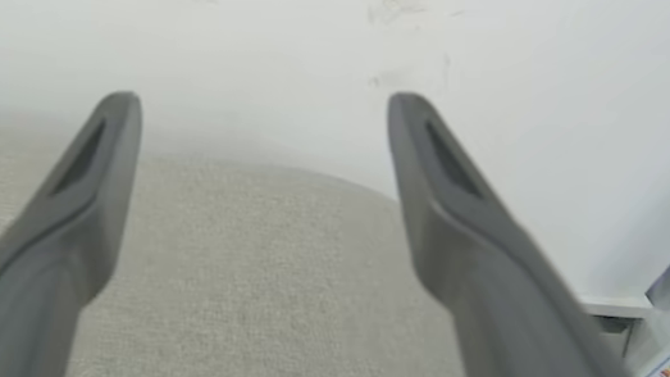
Work out how far the spot at [162, 375] is from the camera's viewpoint.
Options: 223 mm | 147 mm | 337 mm
=> 337 mm
The spot at [162, 375] is how far from the spot at [194, 312]?
Options: 97 mm | 44 mm
=> 44 mm
camera to the spot at [297, 357] distance pls
Options: 381 mm | 97 mm | 193 mm | 753 mm
=> 381 mm
Let me know how far beyond the spot at [501, 237] the spot at [313, 114] sits along the viewing direction.
Options: 570 mm | 989 mm
=> 570 mm
Need depth of the spot at [194, 312] from the camera.
Options: 372 mm | 176 mm | 39 mm | 83 mm
=> 372 mm
